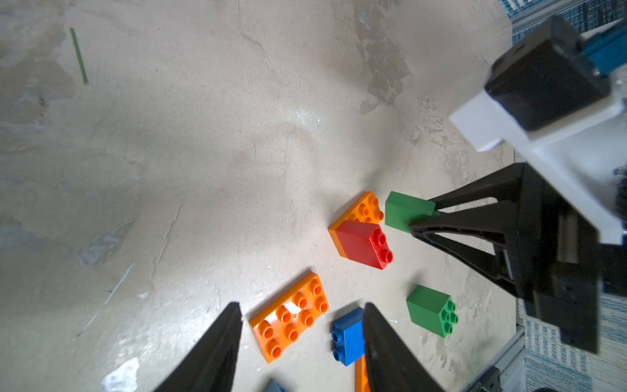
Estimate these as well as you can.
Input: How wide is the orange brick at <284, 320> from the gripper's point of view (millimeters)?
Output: Just about 33 millimeters.
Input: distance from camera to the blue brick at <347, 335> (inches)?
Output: Approximately 7.5 inches.
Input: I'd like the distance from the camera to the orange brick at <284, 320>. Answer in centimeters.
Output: Somewhere near 16.3 centimeters.
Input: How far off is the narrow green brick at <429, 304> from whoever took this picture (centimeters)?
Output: The camera is 25.1 centimeters from the narrow green brick at <429, 304>.
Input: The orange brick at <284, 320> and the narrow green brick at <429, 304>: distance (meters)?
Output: Roughly 0.185 meters.
